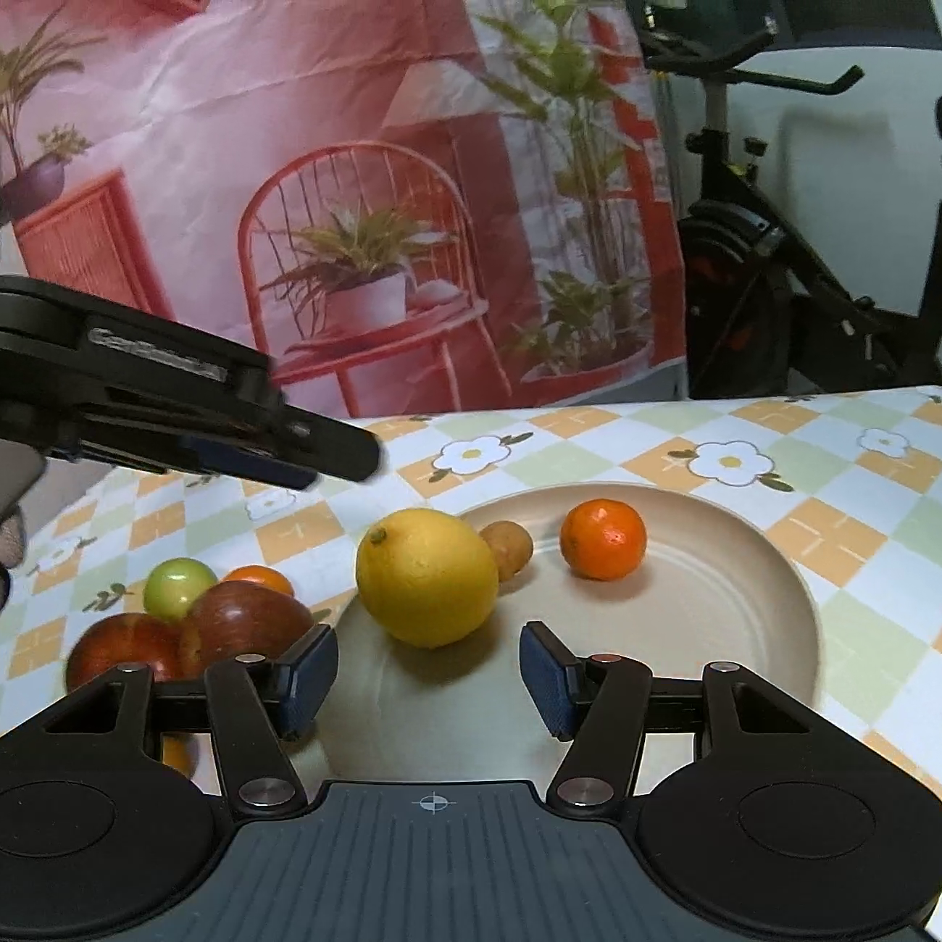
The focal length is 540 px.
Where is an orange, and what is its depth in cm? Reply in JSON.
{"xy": [603, 535], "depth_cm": 22.0}
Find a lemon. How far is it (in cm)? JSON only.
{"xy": [425, 570], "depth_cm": 20.3}
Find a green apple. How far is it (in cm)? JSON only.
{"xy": [180, 580], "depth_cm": 26.6}
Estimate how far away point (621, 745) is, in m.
0.067
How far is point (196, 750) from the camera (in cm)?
21.1
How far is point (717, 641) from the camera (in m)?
0.188
